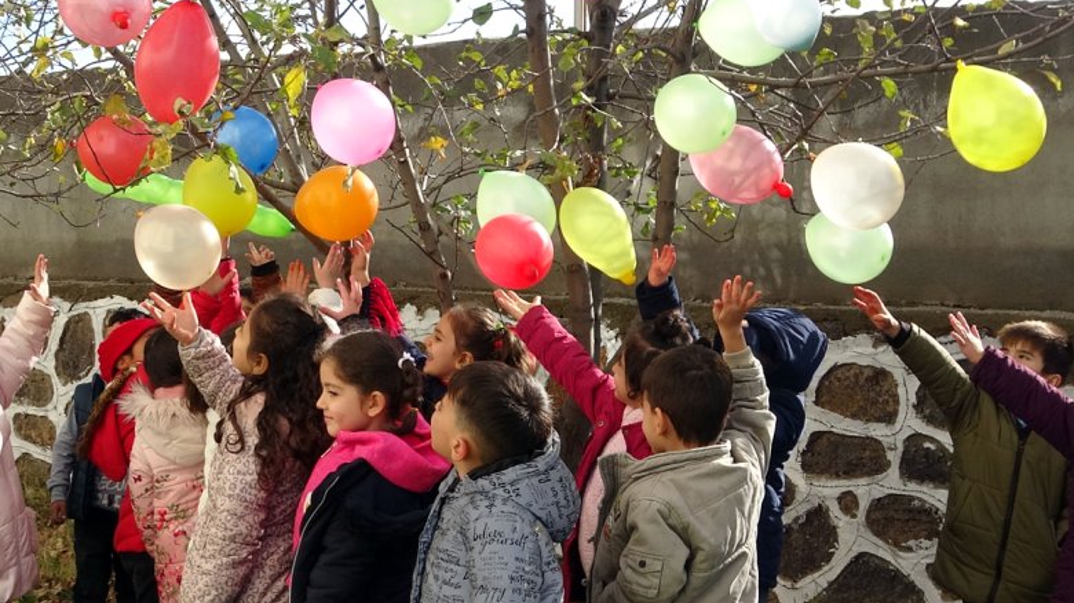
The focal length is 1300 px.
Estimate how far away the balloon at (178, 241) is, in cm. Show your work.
Opposite edges: (133, 247), (223, 247)
Physical span ≈ 22.9 cm
Span in the image = 223 - 133 = 90 px
Depth = focal length × physical span / span in the image = 1300 × 22.9 / 90 = 330.8 cm
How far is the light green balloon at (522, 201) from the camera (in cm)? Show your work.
Opposite edges: (475, 201), (555, 202)
Physical span ≈ 20.5 cm
Span in the image = √((555 - 475)² + (202 - 201)²) = 80 px
Depth = focal length × physical span / span in the image = 1300 × 20.5 / 80 = 333.1 cm
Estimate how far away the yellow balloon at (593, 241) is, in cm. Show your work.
Opposite edges: (559, 203), (636, 279)
Physical span ≈ 27.1 cm
Span in the image = √((636 - 559)² + (279 - 203)²) = 108 px
Depth = focal length × physical span / span in the image = 1300 × 27.1 / 108 = 326.2 cm
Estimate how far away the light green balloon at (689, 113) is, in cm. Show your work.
Opposite edges: (652, 113), (737, 113)
Physical span ≈ 20.0 cm
Span in the image = 737 - 652 = 85 px
Depth = focal length × physical span / span in the image = 1300 × 20.0 / 85 = 305.9 cm
